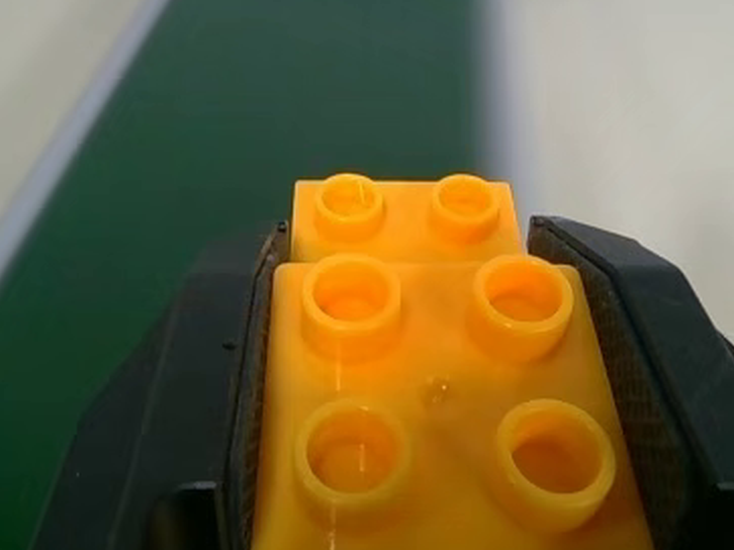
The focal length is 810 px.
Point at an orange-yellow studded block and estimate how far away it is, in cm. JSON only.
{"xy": [460, 217], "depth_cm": 9.4}
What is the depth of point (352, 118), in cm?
17.5
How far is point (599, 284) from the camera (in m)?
0.08
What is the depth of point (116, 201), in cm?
14.6
